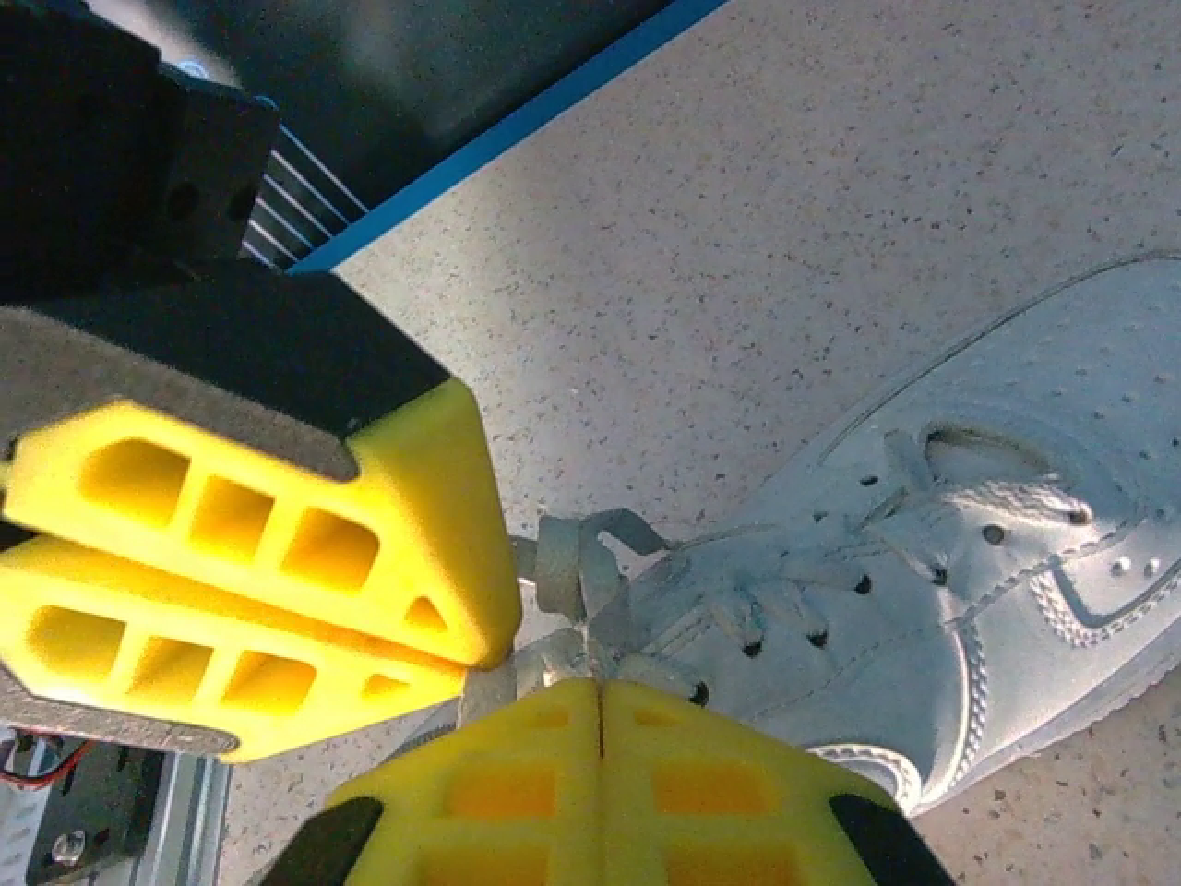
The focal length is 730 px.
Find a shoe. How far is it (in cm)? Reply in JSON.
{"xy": [945, 591], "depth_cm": 13.1}
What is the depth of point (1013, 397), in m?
0.151
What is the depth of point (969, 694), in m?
0.132
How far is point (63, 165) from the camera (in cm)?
9.4
